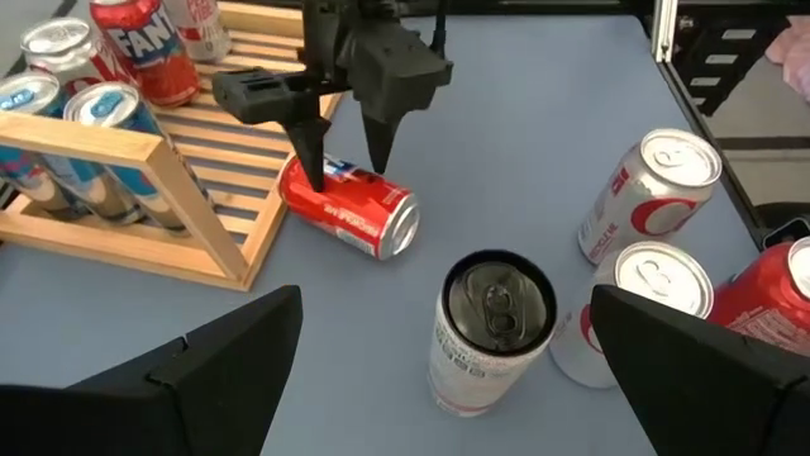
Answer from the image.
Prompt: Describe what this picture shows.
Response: Robot grippers are working over a table with several drink cans, some of them in a wooden rack and one red can lying on its side.

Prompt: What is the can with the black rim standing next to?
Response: It is standing next to a silver can on its right.

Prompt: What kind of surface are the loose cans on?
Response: A flat blue-grey tabletop

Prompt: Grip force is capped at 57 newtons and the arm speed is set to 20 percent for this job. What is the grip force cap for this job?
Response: The grip force is capped at 57 newtons.

Prompt: How far should the jaws open to grab the can @ [348, 209] (m)? Roughly is fine.
Response: 0.06 metres

